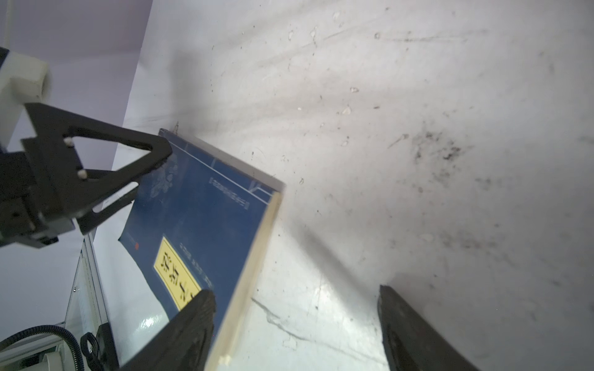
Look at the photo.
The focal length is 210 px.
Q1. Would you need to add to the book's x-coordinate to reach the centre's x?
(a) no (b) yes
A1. b

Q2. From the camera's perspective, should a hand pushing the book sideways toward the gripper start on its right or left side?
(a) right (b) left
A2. b

